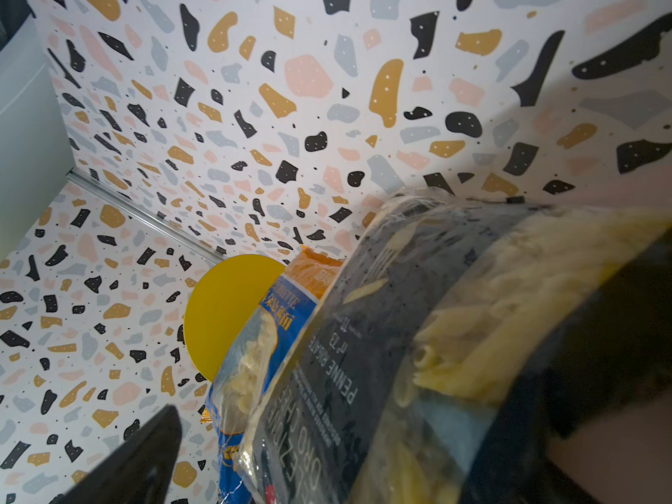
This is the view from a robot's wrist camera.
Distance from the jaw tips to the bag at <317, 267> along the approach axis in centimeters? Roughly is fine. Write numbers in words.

Twenty-three centimetres

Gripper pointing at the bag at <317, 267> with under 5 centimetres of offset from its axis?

No

